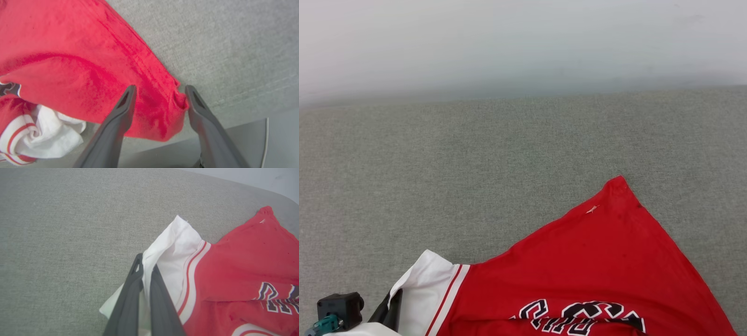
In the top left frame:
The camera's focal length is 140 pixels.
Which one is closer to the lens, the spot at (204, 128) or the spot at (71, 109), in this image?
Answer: the spot at (204, 128)
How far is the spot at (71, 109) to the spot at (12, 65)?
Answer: about 10.7 cm
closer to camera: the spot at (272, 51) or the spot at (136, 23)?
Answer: the spot at (272, 51)
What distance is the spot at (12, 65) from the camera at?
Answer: about 17.5 cm
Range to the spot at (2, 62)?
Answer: about 17.6 cm
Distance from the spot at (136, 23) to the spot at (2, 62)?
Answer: about 17.8 cm
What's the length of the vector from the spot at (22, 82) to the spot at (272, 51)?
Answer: about 24.1 cm
